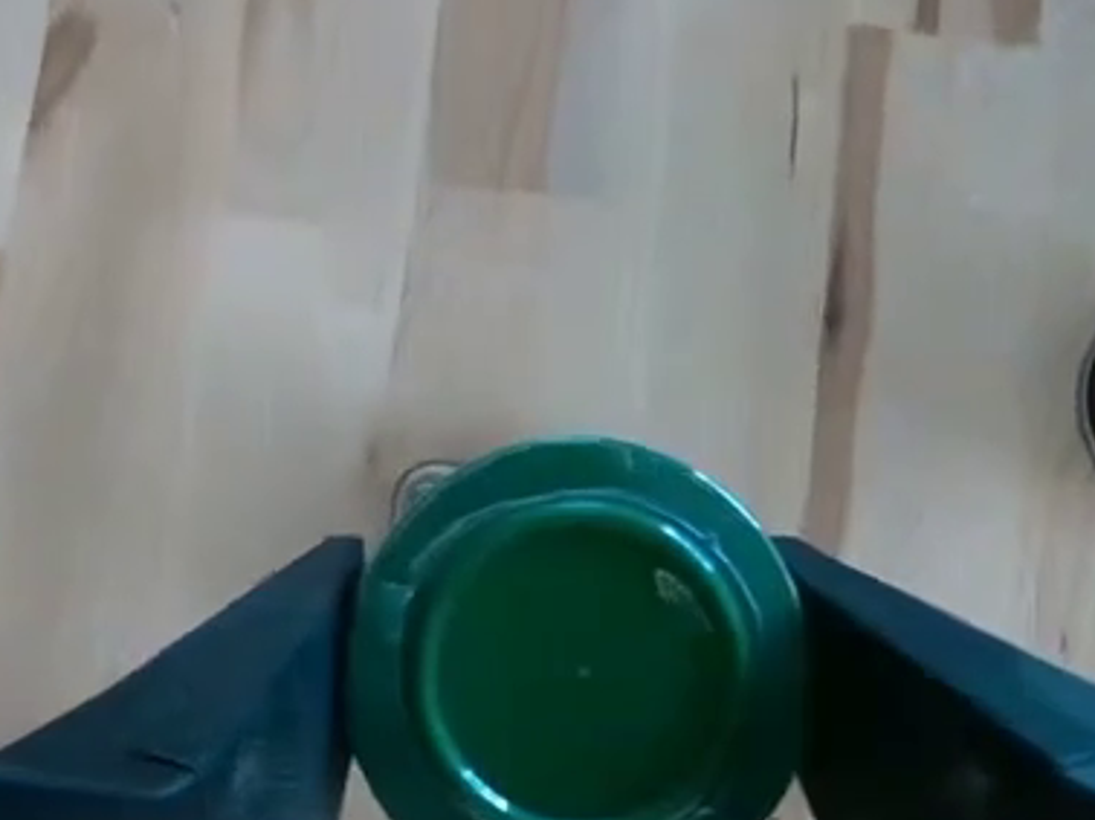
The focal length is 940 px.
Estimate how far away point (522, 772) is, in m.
0.087
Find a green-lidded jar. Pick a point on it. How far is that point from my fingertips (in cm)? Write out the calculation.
Where the fingertips would meet: pixel (565, 577), depth ≈ 10.9 cm
Green-lidded jar: pixel (580, 659), depth ≈ 8.7 cm
Ahead = object depth − fingertip depth = 8.7 − 10.9 = -2.2 cm
Right of the fingertips ≈ -0.1 cm
Down from the fingertips ≈ 0.4 cm
Straight-line distance = √(ahead² + right² + down²) = √((-2.2)² + (-0.1)² + 0.4²) = 2.2 cm
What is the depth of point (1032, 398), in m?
0.198
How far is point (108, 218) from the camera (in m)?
0.205
